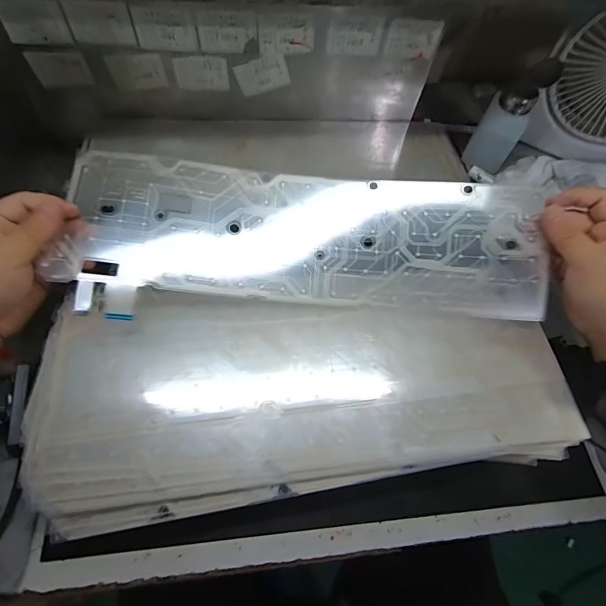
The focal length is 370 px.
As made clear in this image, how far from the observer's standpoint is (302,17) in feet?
1.24

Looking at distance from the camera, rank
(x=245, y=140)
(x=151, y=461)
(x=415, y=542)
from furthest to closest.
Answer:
(x=245, y=140)
(x=415, y=542)
(x=151, y=461)

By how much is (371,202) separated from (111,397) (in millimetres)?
283

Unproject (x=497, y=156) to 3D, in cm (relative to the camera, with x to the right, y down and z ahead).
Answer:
(26.3, -19.9, 49.7)

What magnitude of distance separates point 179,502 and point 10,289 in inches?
8.28

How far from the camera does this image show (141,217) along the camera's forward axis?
316 millimetres

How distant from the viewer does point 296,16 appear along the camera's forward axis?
376 mm

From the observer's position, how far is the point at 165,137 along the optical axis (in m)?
0.45

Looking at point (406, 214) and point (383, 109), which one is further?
point (383, 109)

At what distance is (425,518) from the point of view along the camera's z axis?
316 mm

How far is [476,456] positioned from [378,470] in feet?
0.27

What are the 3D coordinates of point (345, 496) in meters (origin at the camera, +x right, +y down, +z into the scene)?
(0.036, 0.164, 0.311)

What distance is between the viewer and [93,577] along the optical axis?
283 millimetres

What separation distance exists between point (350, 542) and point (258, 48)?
0.49 m

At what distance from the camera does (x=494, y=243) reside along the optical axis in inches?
13.16

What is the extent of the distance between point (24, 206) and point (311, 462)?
31.0cm

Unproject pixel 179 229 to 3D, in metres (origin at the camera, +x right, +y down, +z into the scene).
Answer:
(-0.109, -0.065, 0.321)

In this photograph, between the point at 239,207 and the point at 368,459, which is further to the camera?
the point at 239,207

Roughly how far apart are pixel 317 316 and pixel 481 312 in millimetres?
151

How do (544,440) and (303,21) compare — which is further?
(303,21)

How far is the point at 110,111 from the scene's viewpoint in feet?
1.48

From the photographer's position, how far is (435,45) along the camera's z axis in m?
0.41

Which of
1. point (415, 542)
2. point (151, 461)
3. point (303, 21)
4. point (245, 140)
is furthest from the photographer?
point (245, 140)
